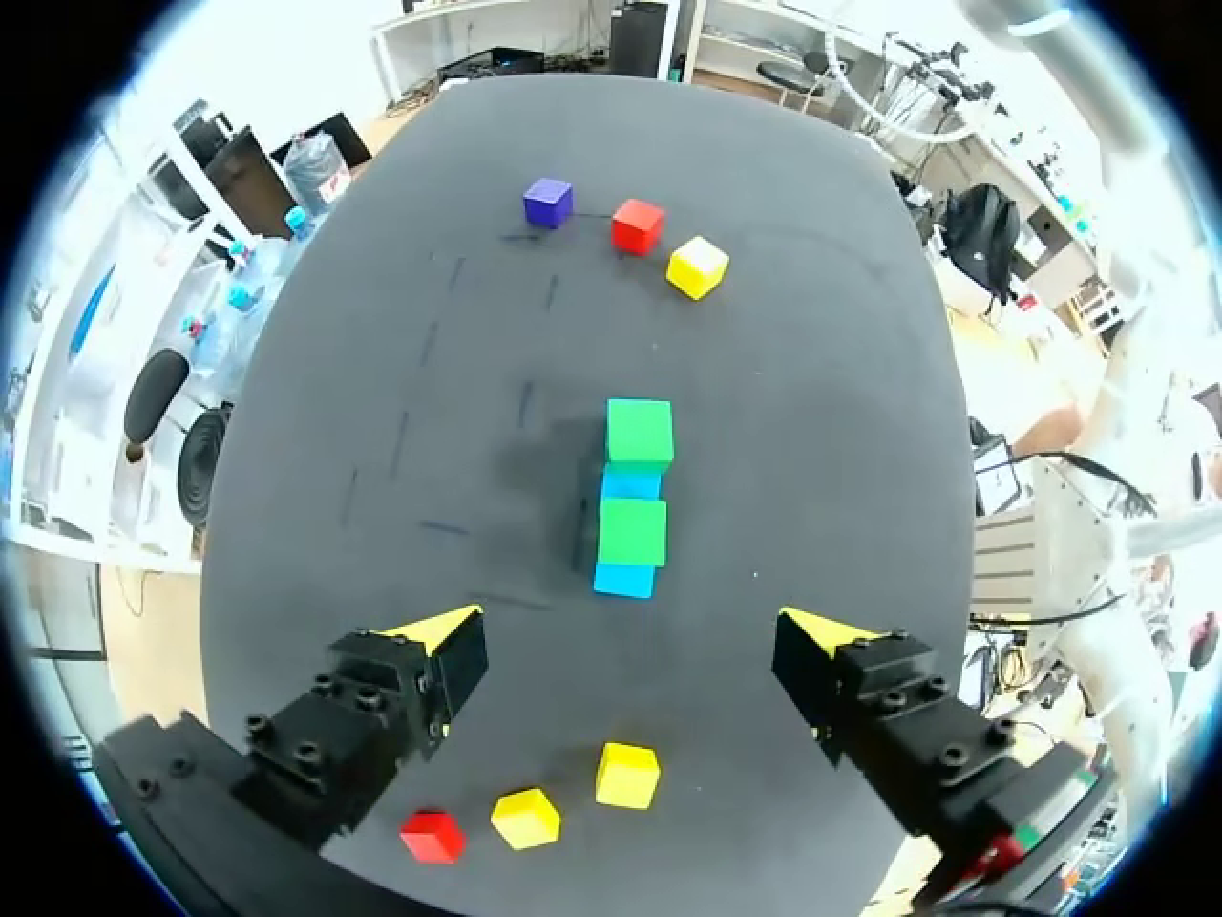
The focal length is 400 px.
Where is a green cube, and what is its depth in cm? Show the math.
Location: (631, 524)
Edges: (600, 533), (665, 533)
Apparent size = 665 - 600 = 65 px
Real size ≈ 2.9 cm
Distance from the camera = focal length * real size / apparent size = 400 * 2.9 / 65 = 17.8 cm
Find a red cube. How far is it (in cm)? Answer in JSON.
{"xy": [638, 220], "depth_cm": 25.7}
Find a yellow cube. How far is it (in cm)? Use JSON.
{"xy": [631, 772], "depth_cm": 17.4}
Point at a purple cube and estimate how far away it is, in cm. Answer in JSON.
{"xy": [548, 199], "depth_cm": 26.0}
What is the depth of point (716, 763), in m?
0.204
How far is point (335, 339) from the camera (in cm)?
25.3
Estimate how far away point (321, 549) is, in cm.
21.7
